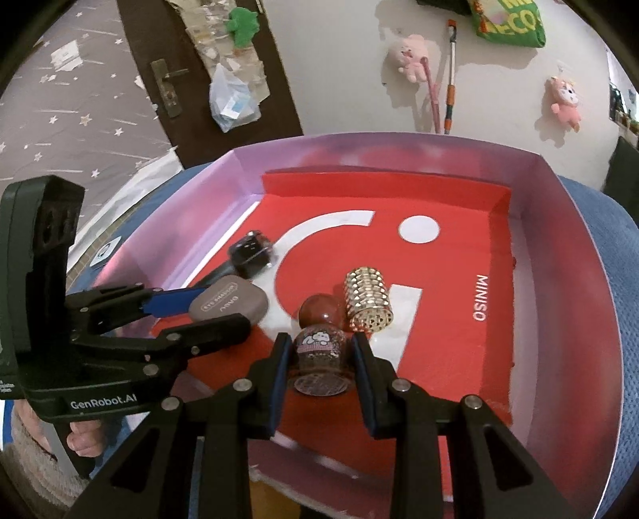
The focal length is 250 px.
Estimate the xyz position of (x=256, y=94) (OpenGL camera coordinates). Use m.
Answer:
(-0.302, 0.870, -0.891)

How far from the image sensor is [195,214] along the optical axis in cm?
23.5

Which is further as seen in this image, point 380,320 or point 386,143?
point 386,143

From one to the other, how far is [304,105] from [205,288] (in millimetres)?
1408

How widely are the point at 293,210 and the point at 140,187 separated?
647 millimetres

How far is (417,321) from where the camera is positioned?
13.5cm

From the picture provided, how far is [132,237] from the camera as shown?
0.173 m

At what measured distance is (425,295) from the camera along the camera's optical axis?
14.5cm

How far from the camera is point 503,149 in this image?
12.8 cm

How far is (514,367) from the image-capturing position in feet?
0.318

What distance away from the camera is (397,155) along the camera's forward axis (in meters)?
0.181

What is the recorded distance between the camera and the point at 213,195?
0.820 ft

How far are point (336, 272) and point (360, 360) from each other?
9.3 cm

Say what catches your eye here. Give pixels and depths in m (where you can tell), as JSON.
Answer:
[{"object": "gold studded cylinder", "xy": [368, 304], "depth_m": 0.122}, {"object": "small glass bottle", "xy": [320, 355]}, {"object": "round brown cap", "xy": [320, 313], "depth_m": 0.123}]

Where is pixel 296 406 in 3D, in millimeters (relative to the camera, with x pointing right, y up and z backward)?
(-13, -70, -120)

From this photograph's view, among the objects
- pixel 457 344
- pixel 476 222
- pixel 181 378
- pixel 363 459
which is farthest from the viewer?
pixel 476 222

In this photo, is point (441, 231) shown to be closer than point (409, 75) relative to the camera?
Yes

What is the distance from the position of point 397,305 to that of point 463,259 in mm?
61
